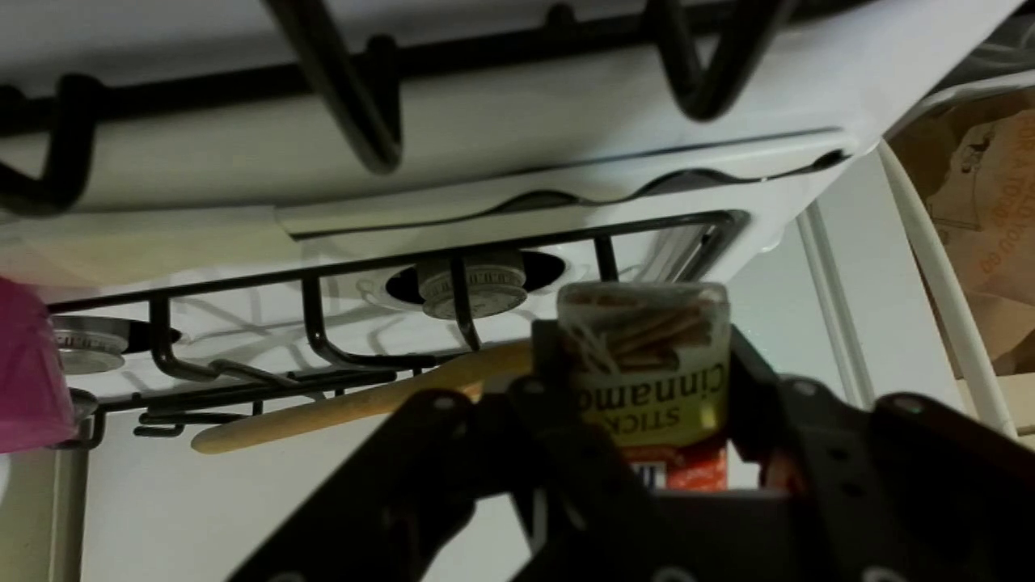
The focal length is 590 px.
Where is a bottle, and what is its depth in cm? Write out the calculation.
Pixel: (644, 389)
Edge pixels: (642, 464), (644, 282)
Size in pixels = sqrt((644 - 642)**2 + (464 - 282)**2) = 182 px
Real size ~ 4.5 cm
Depth = focal length * real size / size in pixels = 590 * 4.5 / 182 = 14.6 cm
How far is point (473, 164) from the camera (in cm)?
15.3
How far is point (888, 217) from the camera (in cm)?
50.7
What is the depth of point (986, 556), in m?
0.100
